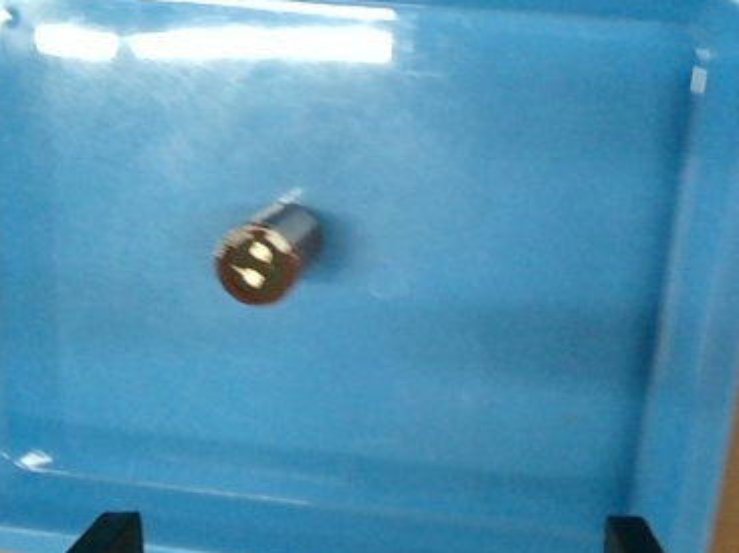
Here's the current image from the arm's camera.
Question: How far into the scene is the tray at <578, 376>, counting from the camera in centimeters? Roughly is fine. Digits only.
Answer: 32

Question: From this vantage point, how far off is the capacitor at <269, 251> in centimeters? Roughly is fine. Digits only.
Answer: 27

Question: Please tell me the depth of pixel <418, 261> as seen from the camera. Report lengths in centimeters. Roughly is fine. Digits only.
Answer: 32

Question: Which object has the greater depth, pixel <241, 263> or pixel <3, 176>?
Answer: pixel <3, 176>

